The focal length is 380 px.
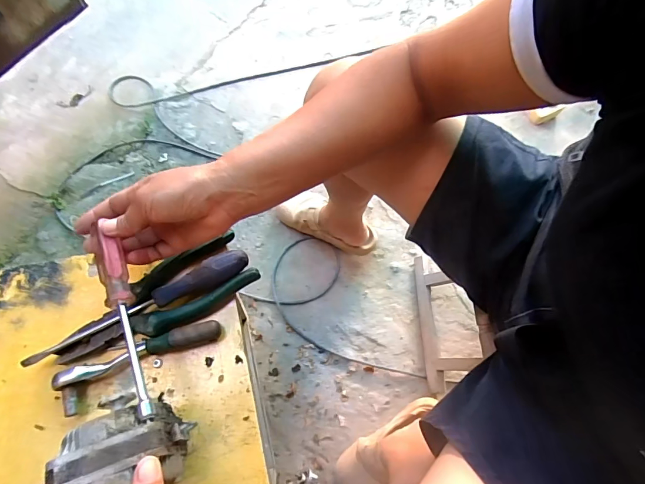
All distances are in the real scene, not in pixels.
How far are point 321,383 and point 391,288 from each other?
256mm

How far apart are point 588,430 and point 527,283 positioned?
0.469ft

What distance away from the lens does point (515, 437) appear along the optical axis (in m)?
0.353

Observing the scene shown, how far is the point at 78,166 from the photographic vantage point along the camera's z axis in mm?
956

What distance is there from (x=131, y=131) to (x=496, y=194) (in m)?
0.922

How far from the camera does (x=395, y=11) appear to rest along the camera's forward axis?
1.116 metres

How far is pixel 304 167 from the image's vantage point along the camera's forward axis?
0.332 metres

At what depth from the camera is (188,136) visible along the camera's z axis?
944 millimetres

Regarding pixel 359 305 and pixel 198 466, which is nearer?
pixel 198 466

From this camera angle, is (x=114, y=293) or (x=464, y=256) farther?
(x=464, y=256)

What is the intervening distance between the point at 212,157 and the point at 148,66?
1.223ft

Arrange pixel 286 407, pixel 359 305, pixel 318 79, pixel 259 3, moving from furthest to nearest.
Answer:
1. pixel 259 3
2. pixel 359 305
3. pixel 286 407
4. pixel 318 79

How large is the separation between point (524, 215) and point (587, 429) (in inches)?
8.51

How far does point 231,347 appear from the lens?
0.385 meters

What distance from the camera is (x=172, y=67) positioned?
1.071 meters

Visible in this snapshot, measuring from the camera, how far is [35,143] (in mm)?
970

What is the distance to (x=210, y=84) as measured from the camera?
1.009 metres

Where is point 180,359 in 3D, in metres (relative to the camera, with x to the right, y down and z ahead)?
(-0.142, 0.117, 0.375)

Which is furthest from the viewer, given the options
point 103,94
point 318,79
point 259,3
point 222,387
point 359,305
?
point 259,3

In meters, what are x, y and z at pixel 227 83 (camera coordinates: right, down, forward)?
(-0.258, -0.427, 1.014)

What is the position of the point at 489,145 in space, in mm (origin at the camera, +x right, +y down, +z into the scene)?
(186, -107, 418)

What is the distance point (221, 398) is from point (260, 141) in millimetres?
246

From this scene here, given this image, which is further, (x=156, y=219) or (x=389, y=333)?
(x=389, y=333)
